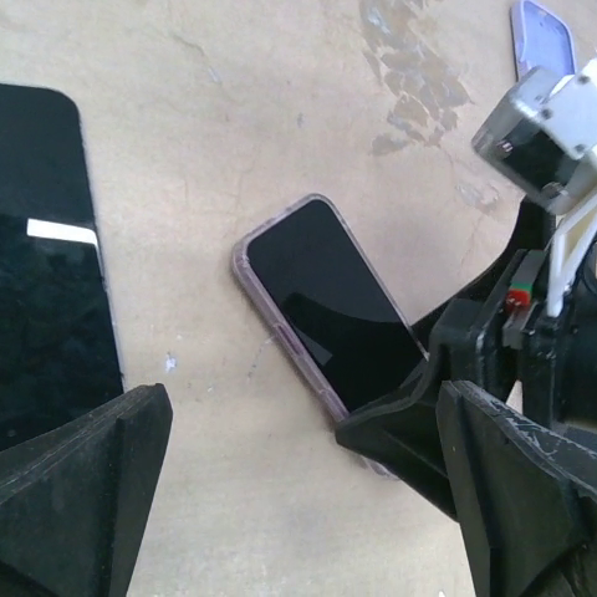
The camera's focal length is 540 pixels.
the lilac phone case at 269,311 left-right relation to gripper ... left
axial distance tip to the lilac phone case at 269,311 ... 10cm
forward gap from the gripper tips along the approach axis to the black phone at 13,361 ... 4cm
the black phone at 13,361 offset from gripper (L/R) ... left by 11cm
